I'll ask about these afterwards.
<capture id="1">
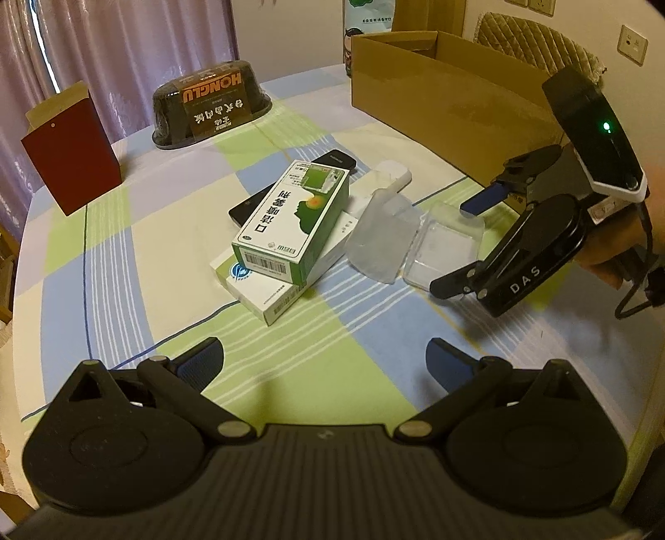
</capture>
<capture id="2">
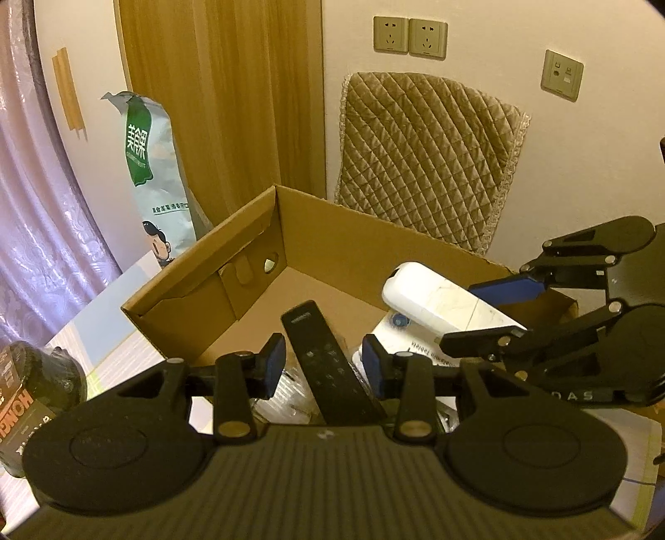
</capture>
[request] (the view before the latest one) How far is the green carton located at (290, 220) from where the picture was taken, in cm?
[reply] The green carton located at (290, 220) lies at roughly 23.2 centimeters from the camera.
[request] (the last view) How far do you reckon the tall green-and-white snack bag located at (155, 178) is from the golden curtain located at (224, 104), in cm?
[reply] Between the tall green-and-white snack bag located at (155, 178) and the golden curtain located at (224, 104), the distance is 30.2 centimeters.
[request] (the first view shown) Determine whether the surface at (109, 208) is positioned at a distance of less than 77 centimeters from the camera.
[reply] Yes
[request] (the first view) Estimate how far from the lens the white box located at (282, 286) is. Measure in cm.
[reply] The camera is separated from the white box located at (282, 286) by 23.2 centimeters.
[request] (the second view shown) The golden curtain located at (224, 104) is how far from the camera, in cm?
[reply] The camera is separated from the golden curtain located at (224, 104) by 48.8 centimeters.
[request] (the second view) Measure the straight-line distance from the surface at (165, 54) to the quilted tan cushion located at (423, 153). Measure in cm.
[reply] Straight-line distance, the surface at (165, 54) to the quilted tan cushion located at (423, 153): 53.9 centimeters.
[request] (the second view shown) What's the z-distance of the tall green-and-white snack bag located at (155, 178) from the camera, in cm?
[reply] The tall green-and-white snack bag located at (155, 178) is at a depth of 26.8 centimeters.
